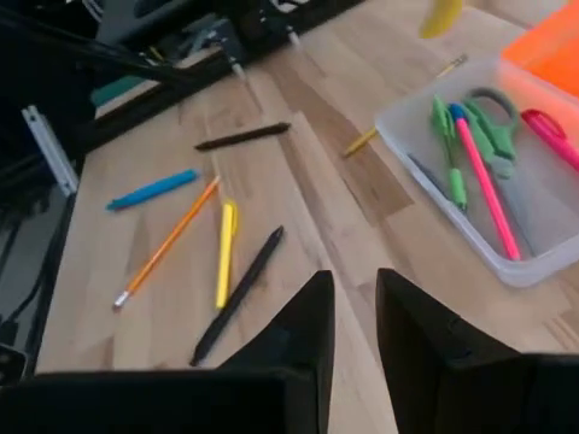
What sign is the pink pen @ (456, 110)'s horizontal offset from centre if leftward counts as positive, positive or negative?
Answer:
negative
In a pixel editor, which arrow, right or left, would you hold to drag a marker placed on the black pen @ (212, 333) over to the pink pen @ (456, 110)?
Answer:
right
